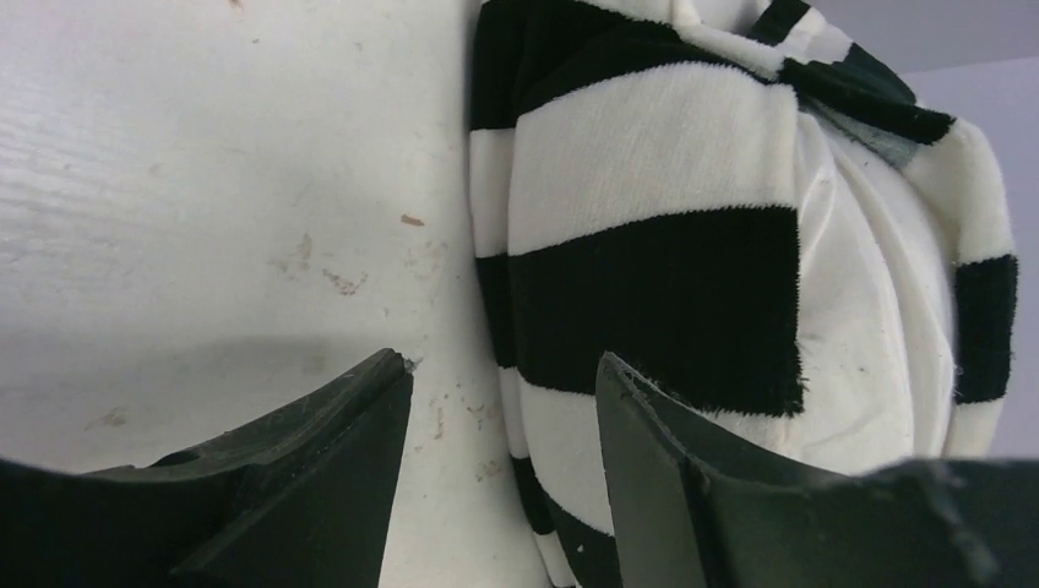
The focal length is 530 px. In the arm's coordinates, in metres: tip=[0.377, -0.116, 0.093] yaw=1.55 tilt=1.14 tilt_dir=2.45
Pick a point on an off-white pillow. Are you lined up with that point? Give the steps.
Off-white pillow: at (882, 308)
Where the gripper would land if it went straight down: (324, 331)
Offset right in the image ≈ 0.127 m
Offset up in the image ≈ 0.011 m
Image right, in the arm's axes = (cos(yaw), sin(yaw)) = (cos(1.55), sin(1.55)) = (0.021, 1.000)
Image up, in the arm's axes = (-sin(yaw), cos(yaw)) = (-1.000, 0.021)
Move = offset right × image right + offset up × image up = 0.127 × (0.021, 1.000) + 0.011 × (-1.000, 0.021) = (-0.008, 0.127) m
Goal = tip + move = (0.377, -0.116) + (-0.008, 0.127) = (0.369, 0.011) m
Distance to move = √((-0.008)² + 0.127²) = 0.127 m
Lined up (within 0.02 m)? 0.127 ≥ 0.02, so no
